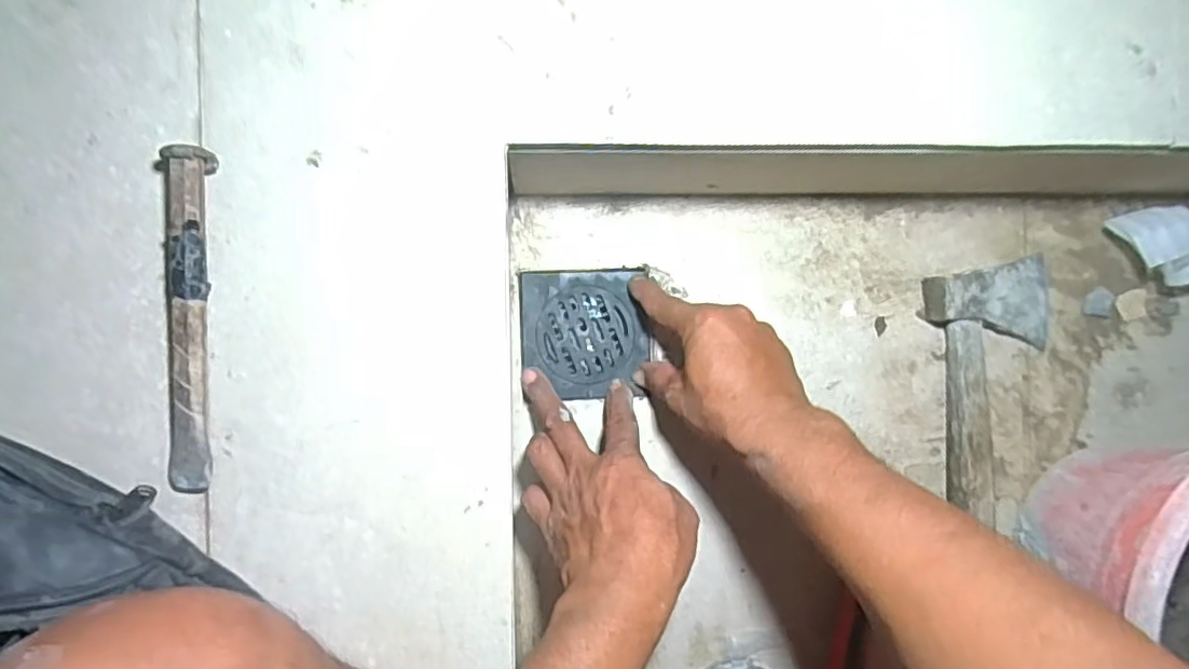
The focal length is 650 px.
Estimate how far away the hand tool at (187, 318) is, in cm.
35.7
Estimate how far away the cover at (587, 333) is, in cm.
51.3
